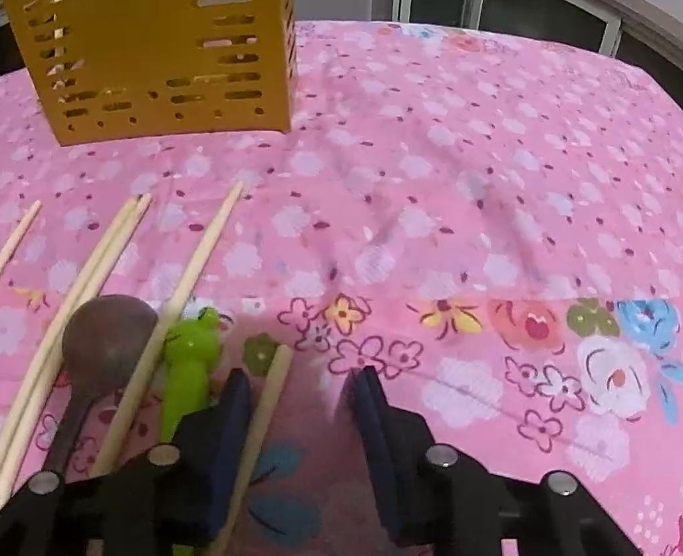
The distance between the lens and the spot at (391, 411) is 10 centimetres.
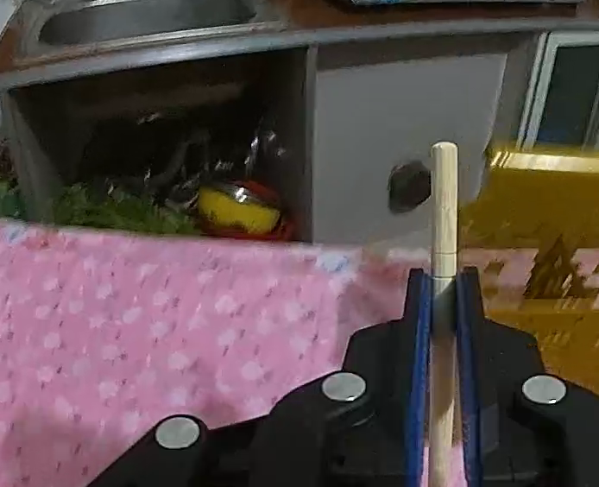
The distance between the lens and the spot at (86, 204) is 117 centimetres.
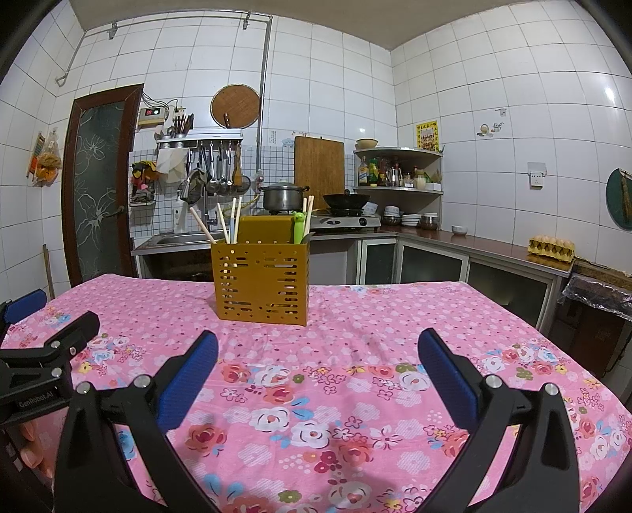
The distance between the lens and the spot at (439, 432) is 16 centimetres.
